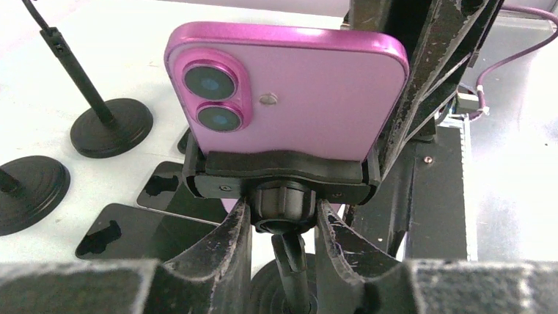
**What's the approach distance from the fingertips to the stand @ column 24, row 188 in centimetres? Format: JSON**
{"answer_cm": 14.3}

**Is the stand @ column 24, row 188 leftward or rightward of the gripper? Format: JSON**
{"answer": "left"}

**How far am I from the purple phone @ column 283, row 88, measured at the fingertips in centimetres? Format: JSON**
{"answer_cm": 7.0}

